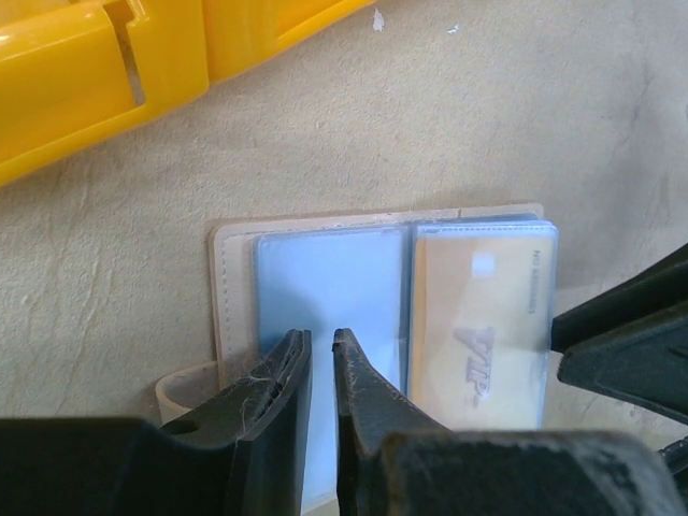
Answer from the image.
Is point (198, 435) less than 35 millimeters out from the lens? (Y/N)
N
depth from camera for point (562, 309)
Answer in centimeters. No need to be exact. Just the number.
25
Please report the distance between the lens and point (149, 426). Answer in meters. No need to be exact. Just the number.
0.04
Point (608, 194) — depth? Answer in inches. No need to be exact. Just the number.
10
